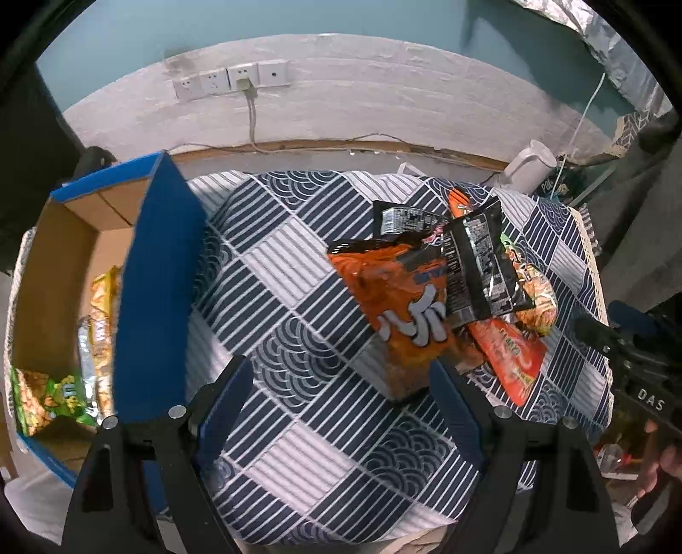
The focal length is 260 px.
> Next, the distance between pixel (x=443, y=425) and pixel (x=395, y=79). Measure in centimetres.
78.5
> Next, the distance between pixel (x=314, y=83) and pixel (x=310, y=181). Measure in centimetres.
52.6
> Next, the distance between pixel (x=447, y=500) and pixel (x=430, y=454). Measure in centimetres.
5.9
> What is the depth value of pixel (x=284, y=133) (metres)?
0.729
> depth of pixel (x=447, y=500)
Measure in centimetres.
18.3
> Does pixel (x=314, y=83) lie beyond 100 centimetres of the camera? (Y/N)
N
